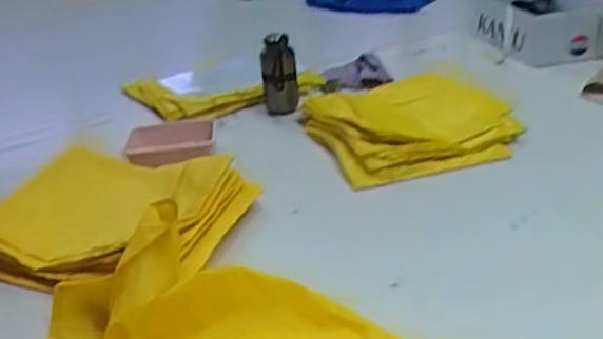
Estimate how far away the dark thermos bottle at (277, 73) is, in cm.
137.9
